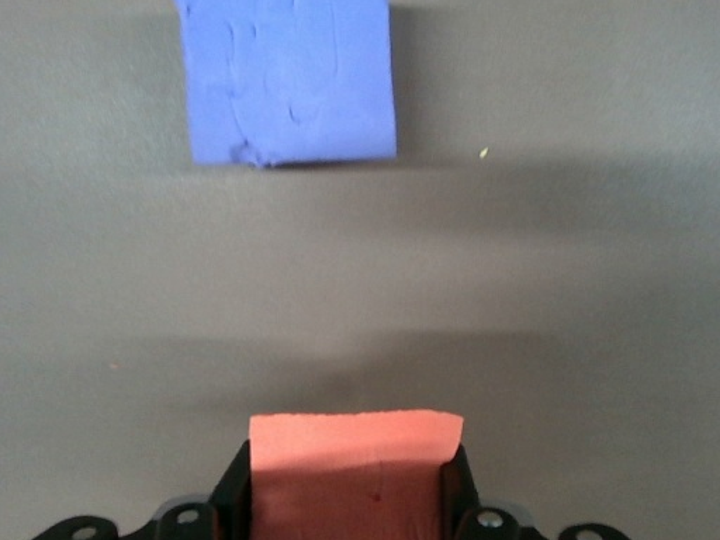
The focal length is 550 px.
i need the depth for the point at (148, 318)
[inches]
9.5 inches
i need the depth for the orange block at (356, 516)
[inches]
5.2 inches
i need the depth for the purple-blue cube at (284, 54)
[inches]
6.3 inches
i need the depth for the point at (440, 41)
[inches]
8.4 inches
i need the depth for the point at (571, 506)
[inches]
9.9 inches
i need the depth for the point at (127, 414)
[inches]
9.8 inches
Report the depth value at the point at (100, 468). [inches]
10.1 inches
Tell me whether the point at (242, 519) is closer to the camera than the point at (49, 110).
yes
